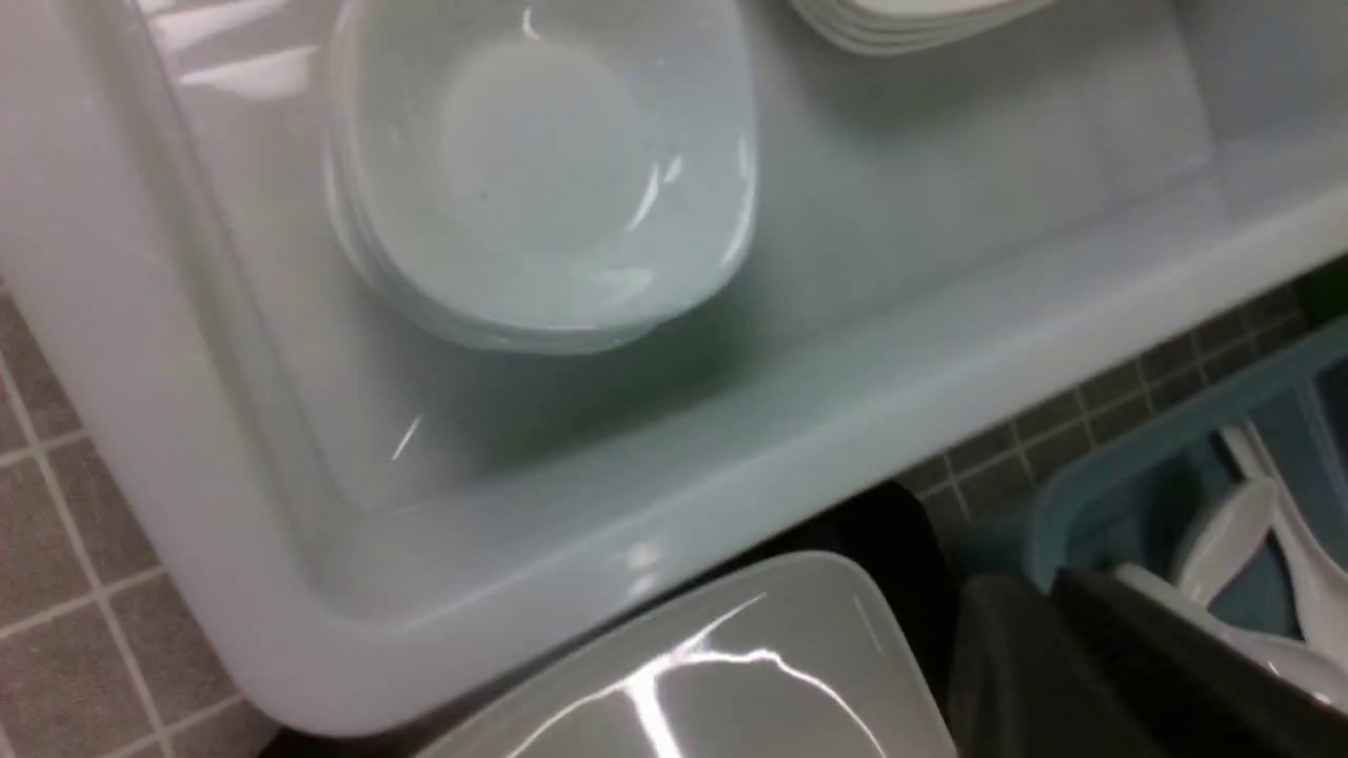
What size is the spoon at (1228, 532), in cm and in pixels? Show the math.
True span ≈ 6.5 cm
Opposite edges: (1181, 593), (1270, 480)
Span in pixels = √((1270 − 1181)² + (593 − 480)²) = 144 px
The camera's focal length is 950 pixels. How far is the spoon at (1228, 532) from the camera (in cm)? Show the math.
Distance from the camera = focal length × true span ÷ span in pixels = 950 × 6.5 ÷ 144 = 42.9 cm
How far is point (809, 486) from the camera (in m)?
0.231
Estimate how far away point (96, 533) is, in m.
0.296
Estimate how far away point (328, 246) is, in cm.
32.5
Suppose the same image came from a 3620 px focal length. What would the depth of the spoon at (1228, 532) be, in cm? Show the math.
Distance from the camera = focal length × true span ÷ span in pixels = 3620 × 6.5 ÷ 144 = 163.4 cm
